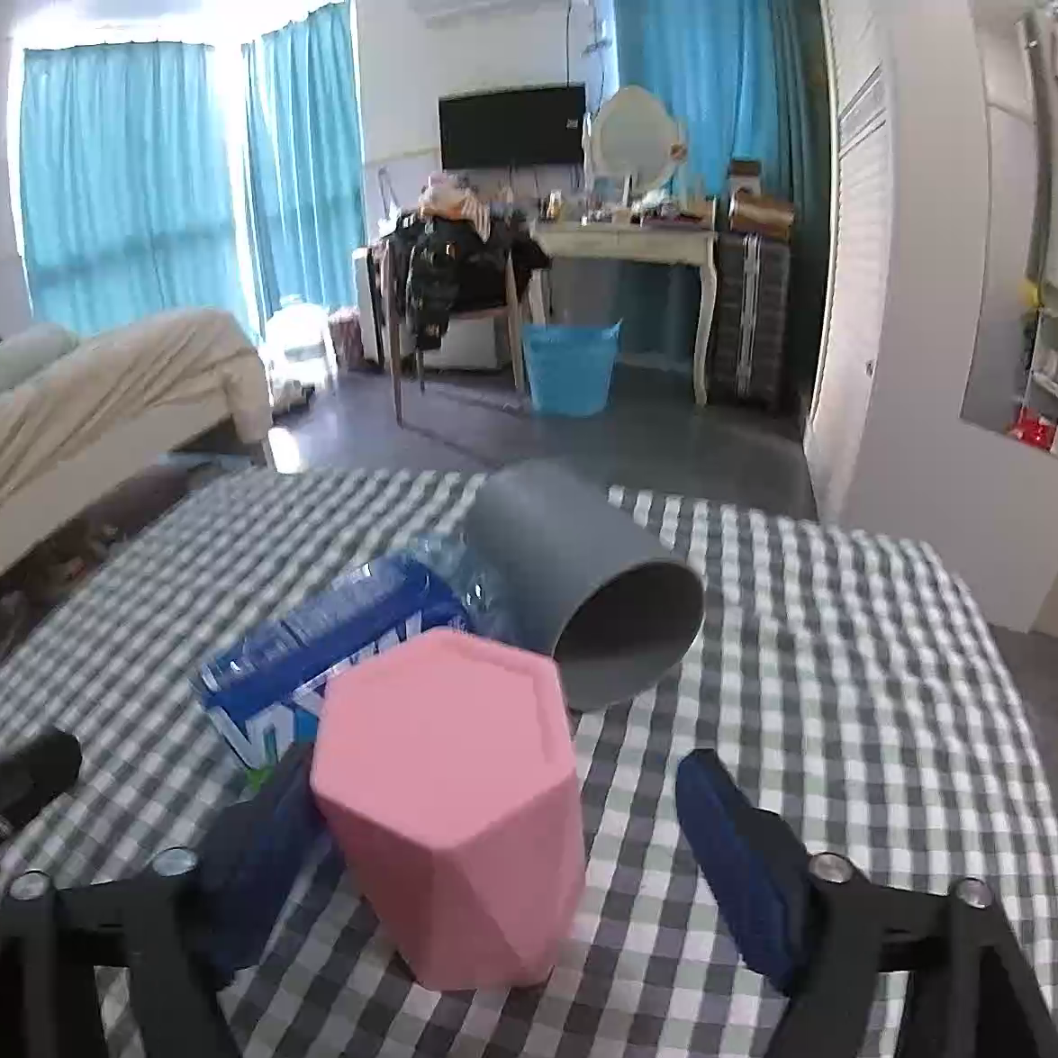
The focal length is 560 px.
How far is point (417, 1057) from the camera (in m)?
0.116
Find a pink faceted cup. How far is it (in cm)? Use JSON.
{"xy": [455, 810], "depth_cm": 8.4}
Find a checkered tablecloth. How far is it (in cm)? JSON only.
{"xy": [818, 649], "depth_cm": 23.3}
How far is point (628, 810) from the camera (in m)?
0.180
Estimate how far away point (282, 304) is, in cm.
303.0
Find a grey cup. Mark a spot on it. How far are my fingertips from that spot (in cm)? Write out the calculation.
Where the fingertips would meet: at (505, 758), depth ~ 12.9 cm
Grey cup: at (594, 586), depth ~ 17.6 cm
Ahead = object depth - fingertip depth = 17.6 - 12.9 = 4.7 cm
Right of the fingertips ~ 2.9 cm
Down from the fingertips ~ -4.2 cm
Distance = sqrt(ahead**2 + right**2 + down**2) = sqrt(4.7**2 + 2.9**2 + (-4.2)**2) = 6.9 cm
